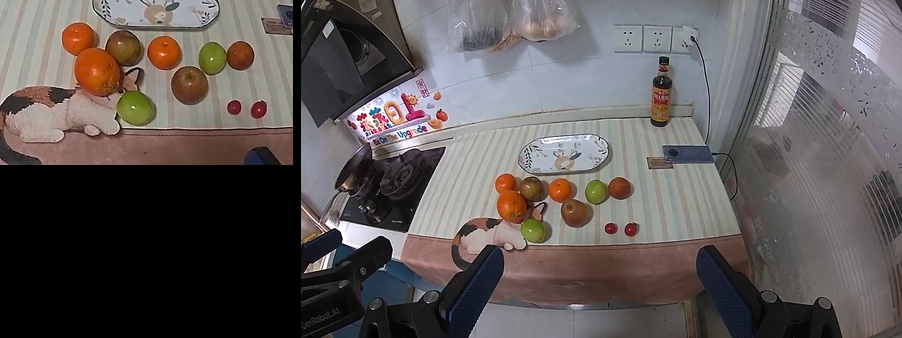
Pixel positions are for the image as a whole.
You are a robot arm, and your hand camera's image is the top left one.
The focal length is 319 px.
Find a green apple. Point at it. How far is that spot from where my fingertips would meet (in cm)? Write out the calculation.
Where the fingertips would meet: at (110, 138), depth ≈ 13.1 cm
Green apple: at (135, 107), depth ≈ 50.6 cm
Ahead = object depth − fingertip depth = 50.6 − 13.1 = 37.5 cm
Right of the fingertips ≈ 4.0 cm
Down from the fingertips ≈ 5.0 cm
Straight-line distance = √(ahead² + right² + down²) = √(37.5² + 4.0² + 5.0²) = 38.0 cm
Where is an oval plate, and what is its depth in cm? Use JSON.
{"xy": [155, 10], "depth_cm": 68.1}
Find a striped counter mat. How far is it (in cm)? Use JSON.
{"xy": [15, 24], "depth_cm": 67.3}
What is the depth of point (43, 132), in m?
0.524
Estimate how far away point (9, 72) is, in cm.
59.9
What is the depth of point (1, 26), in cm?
67.1
